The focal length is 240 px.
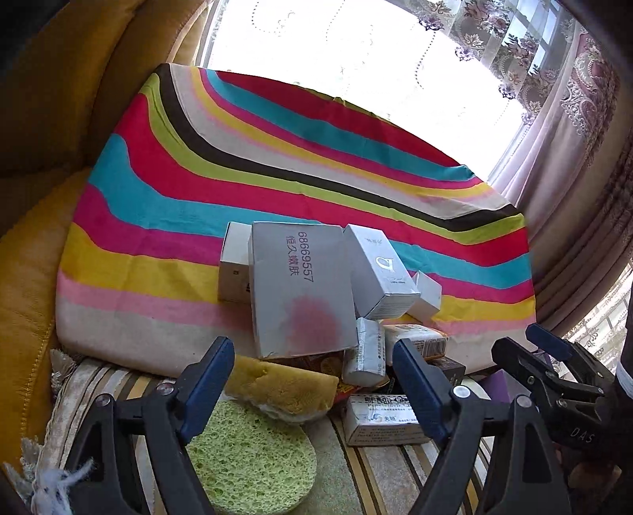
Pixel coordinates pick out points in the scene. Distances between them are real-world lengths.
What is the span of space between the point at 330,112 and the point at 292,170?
245mm

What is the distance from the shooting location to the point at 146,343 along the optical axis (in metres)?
0.155

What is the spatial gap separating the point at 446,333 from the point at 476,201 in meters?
0.481

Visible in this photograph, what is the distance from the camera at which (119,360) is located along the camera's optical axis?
13.8cm

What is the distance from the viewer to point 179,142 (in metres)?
0.289

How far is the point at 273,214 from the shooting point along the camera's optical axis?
0.312 metres

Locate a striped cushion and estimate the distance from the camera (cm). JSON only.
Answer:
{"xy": [276, 166], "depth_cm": 41.3}

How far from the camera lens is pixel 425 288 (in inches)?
10.39

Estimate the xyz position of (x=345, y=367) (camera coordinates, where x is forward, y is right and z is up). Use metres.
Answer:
(0.154, 0.022, -0.063)

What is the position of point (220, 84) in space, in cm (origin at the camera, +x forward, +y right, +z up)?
(40.4, -20.8, 43.1)

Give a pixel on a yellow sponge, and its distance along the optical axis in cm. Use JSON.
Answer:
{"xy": [283, 386], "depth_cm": 11.7}

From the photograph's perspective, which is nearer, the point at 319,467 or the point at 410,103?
the point at 319,467

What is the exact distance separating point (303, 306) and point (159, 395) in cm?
9.7

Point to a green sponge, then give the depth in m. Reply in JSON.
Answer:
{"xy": [253, 463], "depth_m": 0.095}

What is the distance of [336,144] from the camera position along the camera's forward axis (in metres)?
0.549

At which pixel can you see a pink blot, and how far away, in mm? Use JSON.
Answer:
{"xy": [314, 325], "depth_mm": 146}

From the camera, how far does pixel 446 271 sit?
0.378 m

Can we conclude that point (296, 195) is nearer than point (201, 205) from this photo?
No

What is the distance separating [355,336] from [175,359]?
134 millimetres

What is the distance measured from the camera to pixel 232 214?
286mm

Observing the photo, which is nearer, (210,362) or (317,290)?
(210,362)
